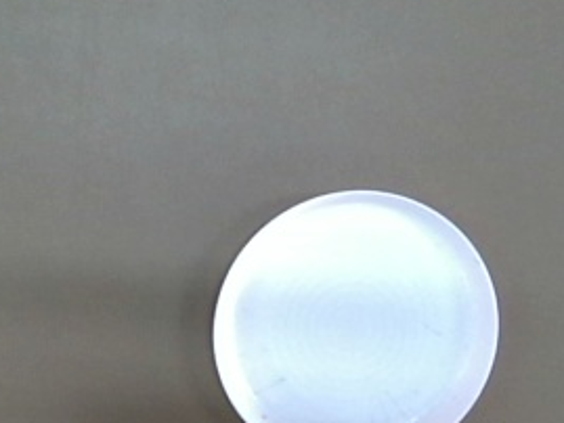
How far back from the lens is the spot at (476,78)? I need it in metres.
around 0.543 m

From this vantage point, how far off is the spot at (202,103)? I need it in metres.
around 0.525 m

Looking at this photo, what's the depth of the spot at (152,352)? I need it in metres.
around 0.532 m

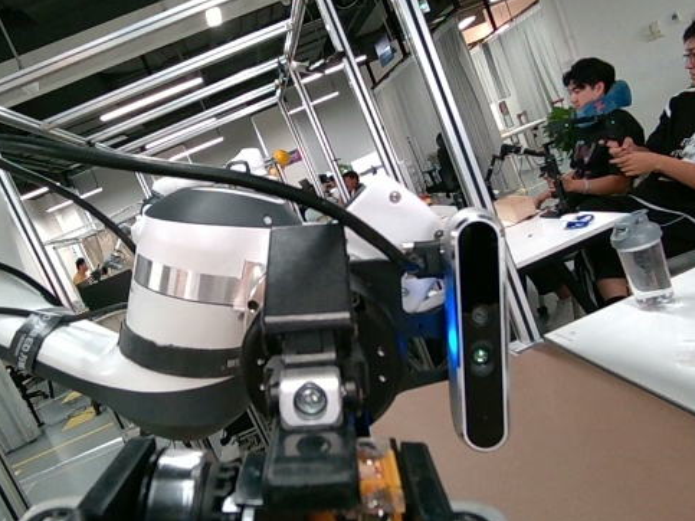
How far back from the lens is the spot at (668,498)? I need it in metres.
around 0.692 m

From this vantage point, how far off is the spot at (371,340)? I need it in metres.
around 0.256 m

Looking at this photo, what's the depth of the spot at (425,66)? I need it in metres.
around 1.149 m

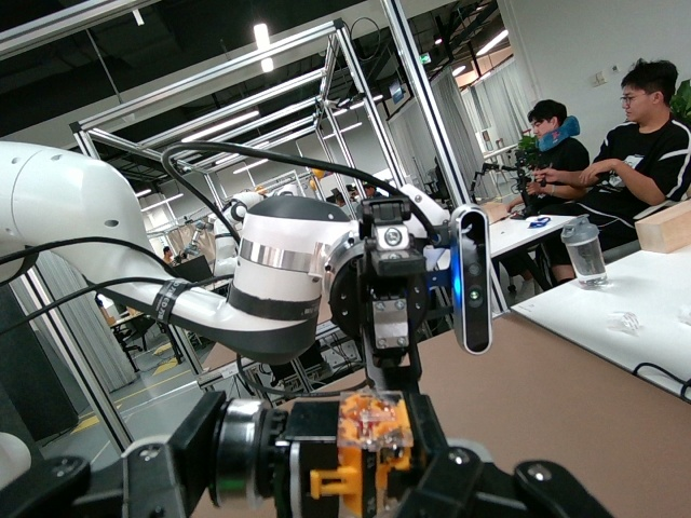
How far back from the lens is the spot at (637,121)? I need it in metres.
around 2.333 m

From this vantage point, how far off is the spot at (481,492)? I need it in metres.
around 0.102 m

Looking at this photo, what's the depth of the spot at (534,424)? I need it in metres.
around 0.750 m

